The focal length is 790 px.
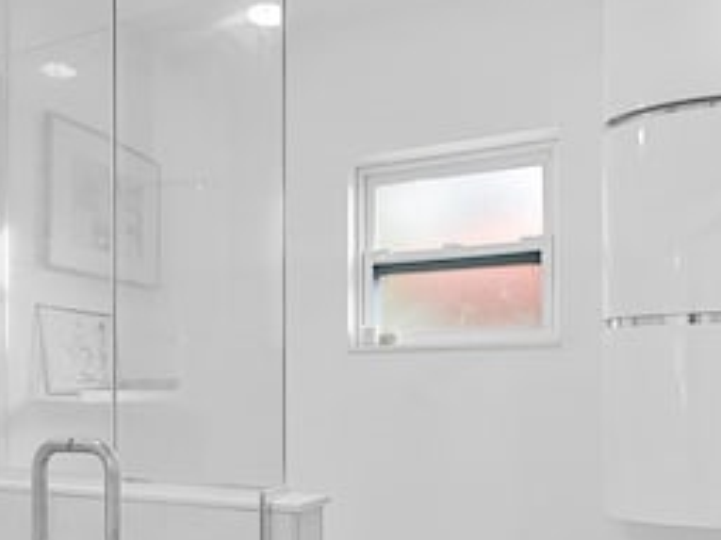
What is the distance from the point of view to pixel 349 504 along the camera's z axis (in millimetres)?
2524

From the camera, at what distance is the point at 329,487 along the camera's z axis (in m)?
2.56

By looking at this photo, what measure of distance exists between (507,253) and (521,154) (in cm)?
31

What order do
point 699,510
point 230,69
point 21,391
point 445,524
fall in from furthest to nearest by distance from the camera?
point 445,524 > point 699,510 > point 230,69 > point 21,391

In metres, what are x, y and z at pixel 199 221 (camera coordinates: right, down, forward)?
(-0.30, -0.08, 1.45)

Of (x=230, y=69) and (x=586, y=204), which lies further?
(x=586, y=204)

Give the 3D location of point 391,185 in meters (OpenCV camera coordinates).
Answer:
(0.09, -0.27, 2.78)

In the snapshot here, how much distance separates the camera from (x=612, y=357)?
2.17 m

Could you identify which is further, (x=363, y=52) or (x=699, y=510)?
(x=363, y=52)

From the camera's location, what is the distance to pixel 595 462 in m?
2.29

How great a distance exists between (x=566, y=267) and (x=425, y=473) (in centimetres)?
75

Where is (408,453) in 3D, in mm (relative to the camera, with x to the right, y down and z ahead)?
(146, 595, 2488)

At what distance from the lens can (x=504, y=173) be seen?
267cm

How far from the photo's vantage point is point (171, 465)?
4.27ft

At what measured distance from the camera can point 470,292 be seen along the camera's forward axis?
104 inches

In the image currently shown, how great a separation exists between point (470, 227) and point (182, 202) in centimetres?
145

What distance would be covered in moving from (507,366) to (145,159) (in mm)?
1438

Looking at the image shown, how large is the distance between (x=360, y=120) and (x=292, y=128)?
240 mm

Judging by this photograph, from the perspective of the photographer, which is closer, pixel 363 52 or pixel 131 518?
pixel 131 518

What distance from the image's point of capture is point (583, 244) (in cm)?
244

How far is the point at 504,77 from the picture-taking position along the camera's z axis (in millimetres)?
2574

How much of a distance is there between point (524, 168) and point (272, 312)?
1.20 metres

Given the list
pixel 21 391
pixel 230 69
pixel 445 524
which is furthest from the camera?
pixel 445 524
